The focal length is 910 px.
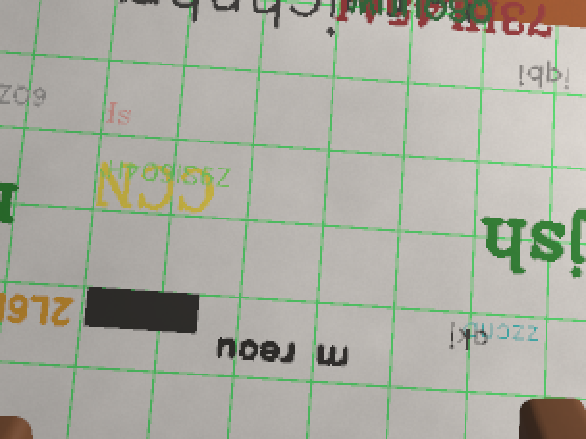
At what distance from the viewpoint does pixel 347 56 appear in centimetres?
29.6

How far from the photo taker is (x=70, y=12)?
0.30m

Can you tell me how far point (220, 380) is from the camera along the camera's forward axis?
0.29m

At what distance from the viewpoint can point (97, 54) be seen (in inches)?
11.74

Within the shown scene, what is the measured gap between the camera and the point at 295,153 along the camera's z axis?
0.966 ft

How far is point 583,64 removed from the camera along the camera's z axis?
0.29 metres

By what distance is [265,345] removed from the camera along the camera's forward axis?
290mm
